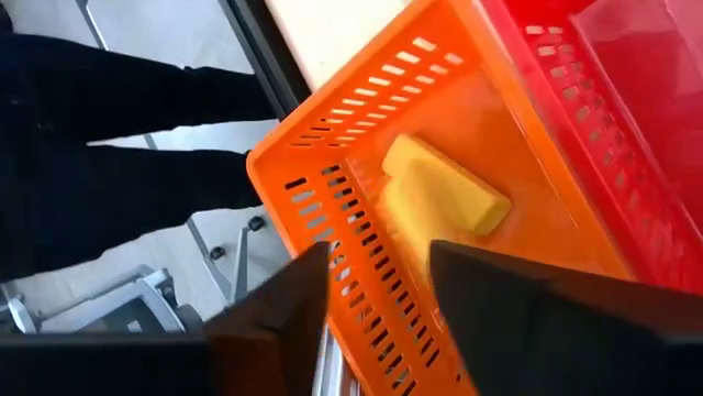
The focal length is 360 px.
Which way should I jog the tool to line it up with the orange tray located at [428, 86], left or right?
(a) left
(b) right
(b)
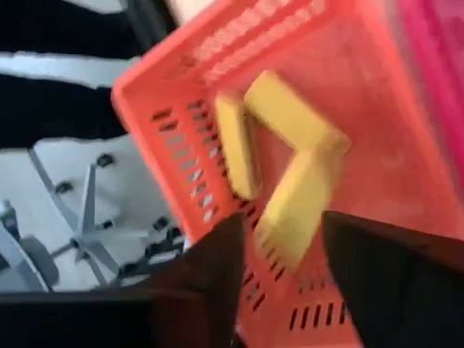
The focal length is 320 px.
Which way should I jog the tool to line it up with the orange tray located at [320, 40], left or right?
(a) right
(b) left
(a)
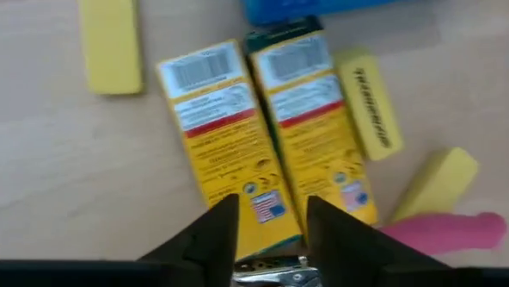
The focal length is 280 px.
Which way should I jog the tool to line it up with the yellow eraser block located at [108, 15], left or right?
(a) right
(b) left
(b)
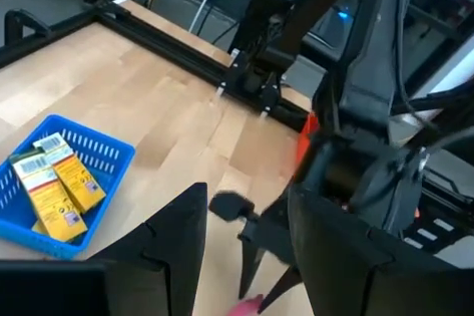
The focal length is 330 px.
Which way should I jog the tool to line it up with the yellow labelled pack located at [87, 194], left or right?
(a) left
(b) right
(a)
